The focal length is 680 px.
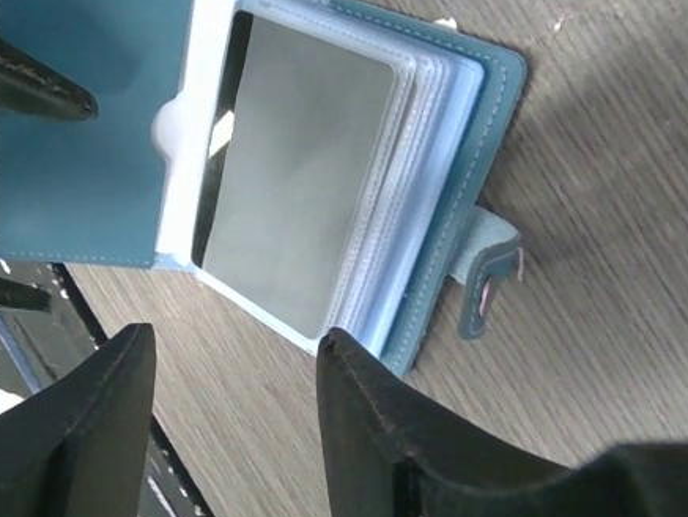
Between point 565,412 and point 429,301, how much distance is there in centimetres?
4.9

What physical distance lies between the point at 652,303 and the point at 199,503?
20.5 centimetres

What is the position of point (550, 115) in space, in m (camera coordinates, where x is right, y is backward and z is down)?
(0.050, -0.177, -0.035)

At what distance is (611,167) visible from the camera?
17.5 centimetres

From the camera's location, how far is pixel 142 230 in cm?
22.2

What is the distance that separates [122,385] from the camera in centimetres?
10.2

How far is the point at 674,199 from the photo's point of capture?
17.1 cm

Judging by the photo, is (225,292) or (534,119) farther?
(225,292)

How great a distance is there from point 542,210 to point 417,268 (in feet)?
0.120

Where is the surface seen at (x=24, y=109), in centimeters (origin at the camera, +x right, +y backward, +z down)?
(-9.0, -18.0, -4.2)

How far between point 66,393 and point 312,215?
4.27 inches

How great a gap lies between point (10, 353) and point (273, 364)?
0.522 feet

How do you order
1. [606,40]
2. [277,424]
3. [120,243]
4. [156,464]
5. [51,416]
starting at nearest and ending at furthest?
[51,416]
[606,40]
[120,243]
[277,424]
[156,464]

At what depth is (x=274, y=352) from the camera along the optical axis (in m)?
0.244

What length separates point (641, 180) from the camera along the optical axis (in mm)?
173

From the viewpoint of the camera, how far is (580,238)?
184 millimetres

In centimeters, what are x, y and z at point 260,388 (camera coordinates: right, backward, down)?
(-3.2, -25.4, 4.9)

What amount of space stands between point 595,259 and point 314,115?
81 mm

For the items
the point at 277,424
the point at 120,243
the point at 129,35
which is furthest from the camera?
the point at 277,424

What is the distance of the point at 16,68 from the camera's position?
0.162 meters

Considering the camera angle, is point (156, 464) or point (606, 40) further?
point (156, 464)

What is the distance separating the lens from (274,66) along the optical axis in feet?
0.613
